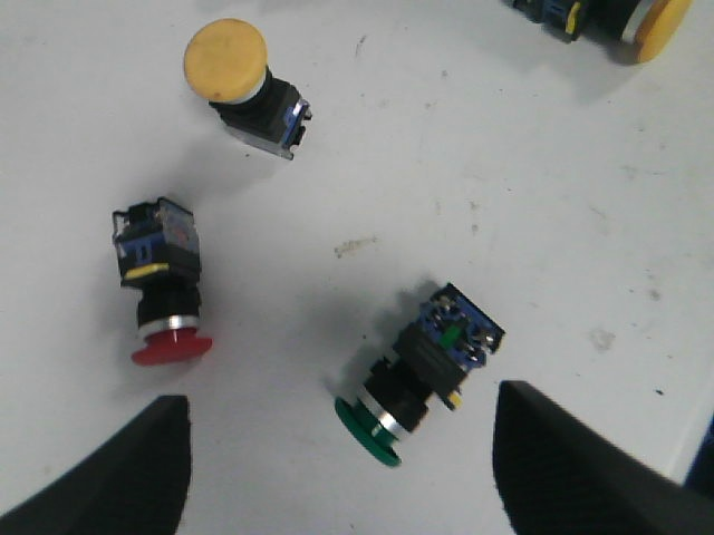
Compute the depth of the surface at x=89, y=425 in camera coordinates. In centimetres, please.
~29.5 centimetres

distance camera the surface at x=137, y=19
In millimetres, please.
~342 millimetres

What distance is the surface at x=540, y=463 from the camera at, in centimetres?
~8.9 centimetres

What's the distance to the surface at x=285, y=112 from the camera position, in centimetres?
~27.3 centimetres

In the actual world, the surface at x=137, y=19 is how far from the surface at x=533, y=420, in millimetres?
~344 millimetres

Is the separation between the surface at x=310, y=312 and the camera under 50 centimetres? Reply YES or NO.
YES

